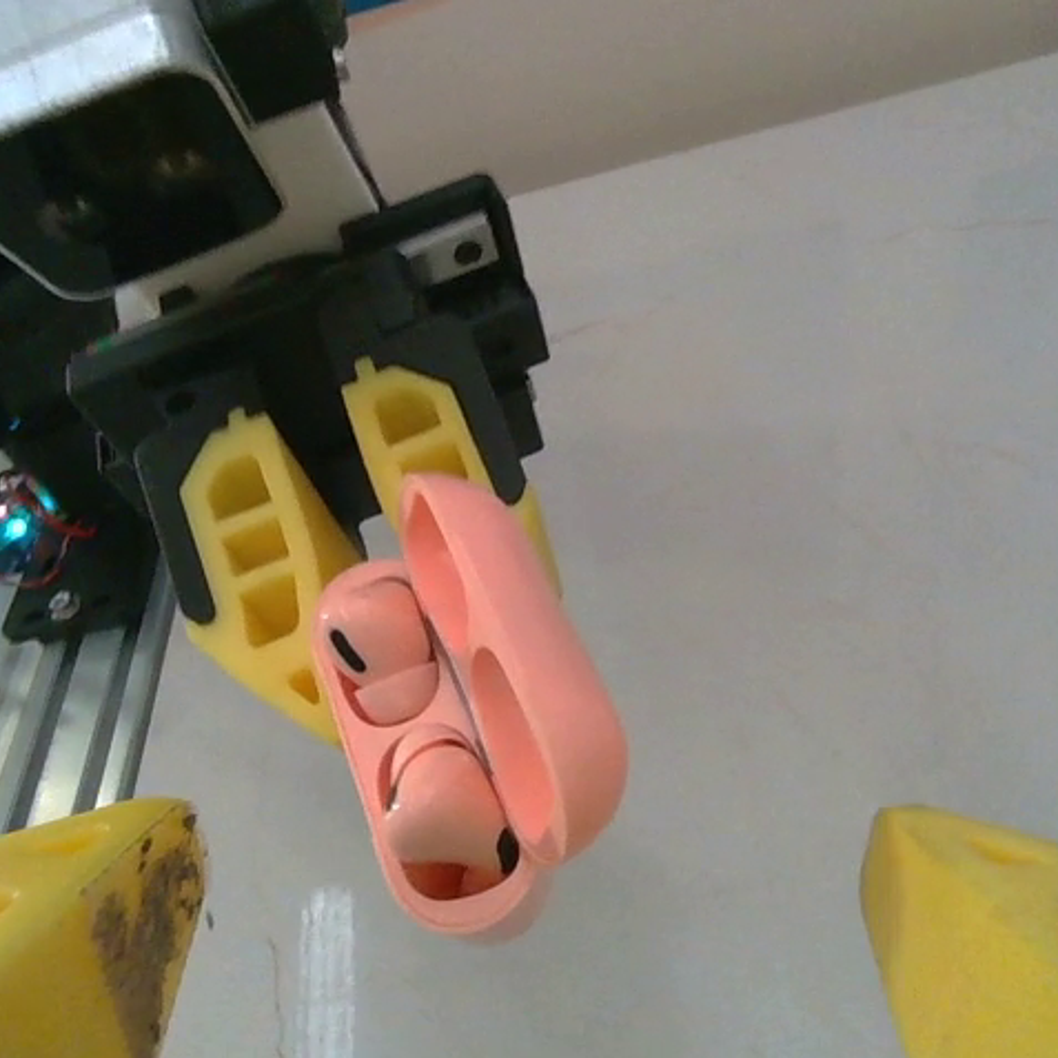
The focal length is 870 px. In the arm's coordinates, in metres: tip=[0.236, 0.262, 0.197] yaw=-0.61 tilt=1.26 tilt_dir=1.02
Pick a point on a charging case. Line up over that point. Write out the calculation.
Charging case: pixel (535, 715)
Where the gripper would land: (544, 874)
Gap right in the picture ≈ 0.001 m
Gap up in the picture ≈ 0.015 m
Picture right, in the arm's axes = (cos(yaw), sin(yaw)) = (cos(-0.61), sin(-0.61)) = (0.820, -0.573)
Picture up, in the arm's axes = (-sin(yaw), cos(yaw)) = (0.573, 0.820)
Move = gap right × picture right + gap up × picture up = 0.001 × (0.820, -0.573) + 0.015 × (0.573, 0.820) = (0.009, 0.012) m
New position = tip + move = (0.236, 0.262) + (0.009, 0.012) = (0.245, 0.274) m
Distance to move = √(0.009² + 0.012²) = 0.015 m
Already lined up (within 0.02 m)? 0.015 < 0.02, so yes
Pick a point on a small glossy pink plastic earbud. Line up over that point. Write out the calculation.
Small glossy pink plastic earbud: pixel (378, 633)
Where the gripper would land: (544, 874)
Gap right in the picture ≈ -0.024 m
Gap up in the picture ≈ 0.038 m
Picture right, in the arm's axes = (cos(yaw), sin(yaw)) = (cos(-0.61), sin(-0.61)) = (0.820, -0.573)
Picture up, in the arm's axes = (-sin(yaw), cos(yaw)) = (0.573, 0.820)
Move = gap right × picture right + gap up × picture up = -0.024 × (0.820, -0.573) + 0.038 × (0.573, 0.820) = (0.002, 0.045) m
New position = tip + move = (0.236, 0.262) + (0.002, 0.045) = (0.238, 0.307) m
Distance to move = √(0.002² + 0.045²) = 0.045 m
Already lined up (within 0.02 m)? 0.045 ≥ 0.02, so no
